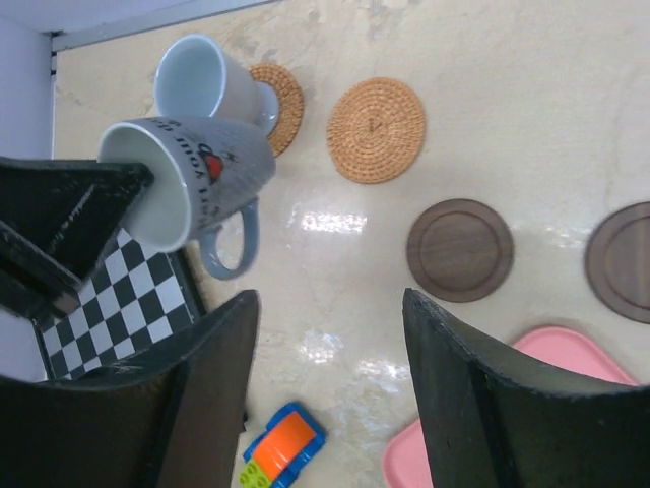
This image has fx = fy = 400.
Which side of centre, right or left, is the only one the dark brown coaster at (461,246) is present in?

right

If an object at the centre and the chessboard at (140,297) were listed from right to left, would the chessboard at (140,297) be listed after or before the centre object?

after

